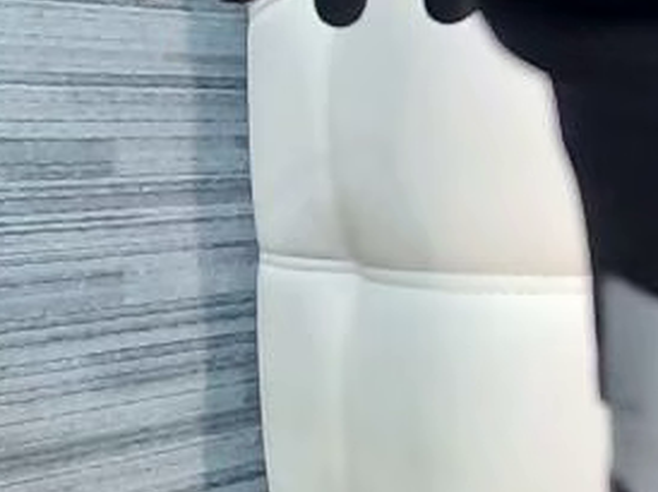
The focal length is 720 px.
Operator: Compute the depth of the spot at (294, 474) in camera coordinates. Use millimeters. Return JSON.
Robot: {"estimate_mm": 518}
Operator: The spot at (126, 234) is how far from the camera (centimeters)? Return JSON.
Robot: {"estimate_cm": 62.8}
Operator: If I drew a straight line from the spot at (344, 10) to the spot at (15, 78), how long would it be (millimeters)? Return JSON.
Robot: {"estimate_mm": 487}
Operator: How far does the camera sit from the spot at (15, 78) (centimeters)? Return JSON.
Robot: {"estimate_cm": 58.3}
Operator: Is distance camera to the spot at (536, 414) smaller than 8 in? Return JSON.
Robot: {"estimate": false}
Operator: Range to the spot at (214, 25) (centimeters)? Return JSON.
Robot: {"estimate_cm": 65.4}
